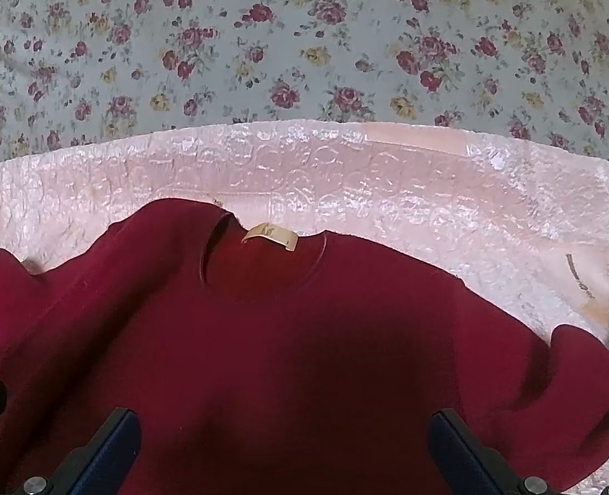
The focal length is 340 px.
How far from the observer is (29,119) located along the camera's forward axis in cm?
34.5

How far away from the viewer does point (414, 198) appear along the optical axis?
31.3 cm

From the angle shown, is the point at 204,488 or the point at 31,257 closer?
the point at 204,488

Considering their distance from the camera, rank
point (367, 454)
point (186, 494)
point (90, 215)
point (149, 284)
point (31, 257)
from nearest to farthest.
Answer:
point (186, 494) → point (367, 454) → point (149, 284) → point (31, 257) → point (90, 215)

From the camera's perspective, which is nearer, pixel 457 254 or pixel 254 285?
pixel 254 285

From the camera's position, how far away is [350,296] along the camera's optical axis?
227 mm

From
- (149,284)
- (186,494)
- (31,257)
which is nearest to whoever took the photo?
(186,494)

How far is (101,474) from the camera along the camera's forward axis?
64 mm

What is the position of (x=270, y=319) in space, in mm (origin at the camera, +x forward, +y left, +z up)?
(213, 22, -46)

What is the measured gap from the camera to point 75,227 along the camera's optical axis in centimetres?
31.6

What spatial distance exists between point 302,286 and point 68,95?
409 millimetres

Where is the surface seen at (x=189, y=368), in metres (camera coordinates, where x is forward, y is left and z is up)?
(0.180, 0.067, -0.069)

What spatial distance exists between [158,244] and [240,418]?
0.150m

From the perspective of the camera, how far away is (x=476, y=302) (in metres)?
0.223

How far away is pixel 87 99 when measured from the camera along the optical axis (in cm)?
34.4

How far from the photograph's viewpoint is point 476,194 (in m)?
0.301

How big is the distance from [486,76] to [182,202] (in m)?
0.348

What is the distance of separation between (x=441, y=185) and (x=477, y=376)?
0.621 ft

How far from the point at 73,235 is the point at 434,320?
13.88 inches

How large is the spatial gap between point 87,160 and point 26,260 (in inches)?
5.00

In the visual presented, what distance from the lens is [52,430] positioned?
128mm

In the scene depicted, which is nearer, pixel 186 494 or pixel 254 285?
pixel 186 494

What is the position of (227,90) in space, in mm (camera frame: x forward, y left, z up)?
(327, 76, 169)
